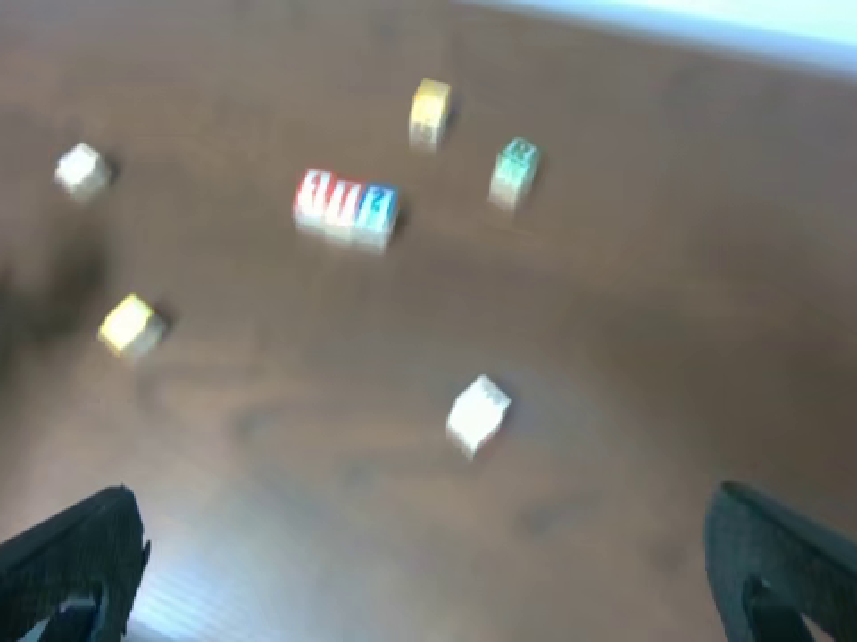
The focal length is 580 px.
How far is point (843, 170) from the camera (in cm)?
53.0
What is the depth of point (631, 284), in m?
0.49
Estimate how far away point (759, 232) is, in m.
0.51
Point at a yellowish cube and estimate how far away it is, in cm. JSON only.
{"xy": [432, 95], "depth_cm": 56.0}
